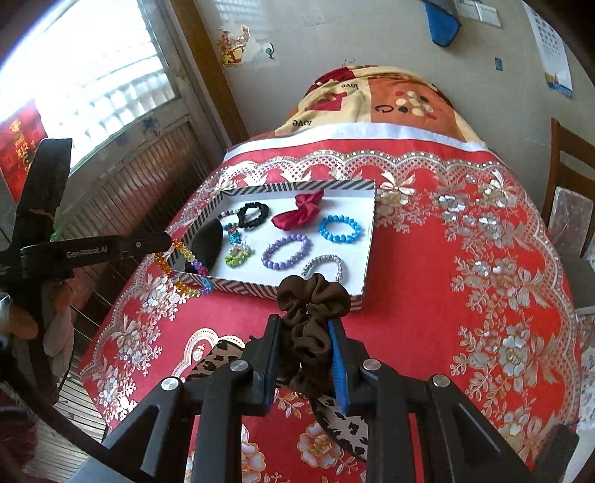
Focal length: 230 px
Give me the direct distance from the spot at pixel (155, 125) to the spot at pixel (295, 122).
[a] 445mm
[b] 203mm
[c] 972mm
a
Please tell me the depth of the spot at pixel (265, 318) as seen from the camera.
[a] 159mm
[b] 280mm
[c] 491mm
b
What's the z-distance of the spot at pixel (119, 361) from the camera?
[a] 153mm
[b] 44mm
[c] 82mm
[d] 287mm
d
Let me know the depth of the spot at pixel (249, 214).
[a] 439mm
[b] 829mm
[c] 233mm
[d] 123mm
a
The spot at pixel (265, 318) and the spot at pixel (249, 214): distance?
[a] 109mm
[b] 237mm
b
